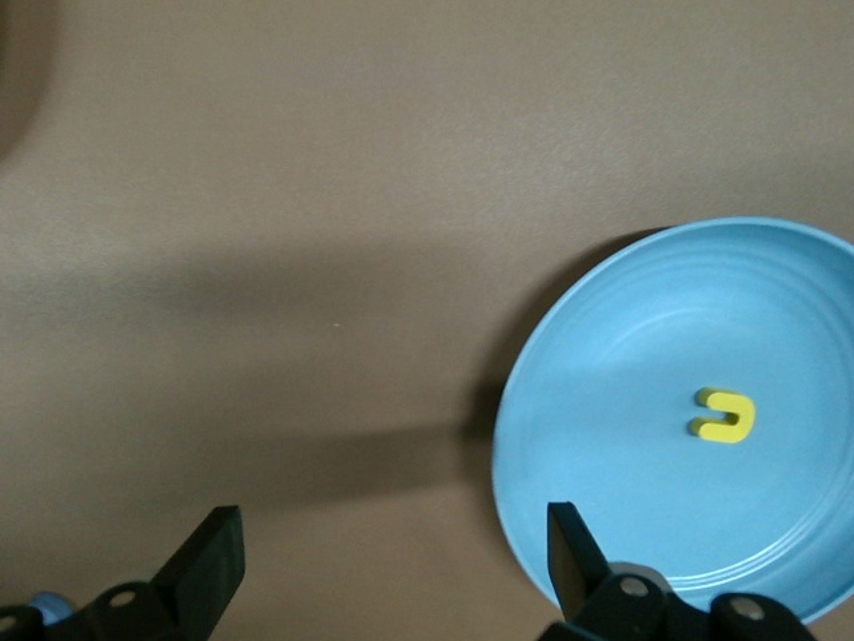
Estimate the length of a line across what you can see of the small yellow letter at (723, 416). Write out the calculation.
True span ≈ 2.4 cm
Edges: (717, 442), (730, 391)
Span in the image = √((730 - 717)² + (442 - 391)²) = 53 px
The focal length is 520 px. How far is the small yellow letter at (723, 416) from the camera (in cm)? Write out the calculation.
Distance from the camera = focal length · true span / span in the image = 520 · 2.4 / 53 = 23.5 cm
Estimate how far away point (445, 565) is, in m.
0.251
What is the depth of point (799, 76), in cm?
21.8
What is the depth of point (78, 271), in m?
0.223
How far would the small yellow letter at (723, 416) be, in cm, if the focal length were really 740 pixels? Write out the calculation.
Distance from the camera = focal length · true span / span in the image = 740 · 2.4 / 53 = 33.5 cm
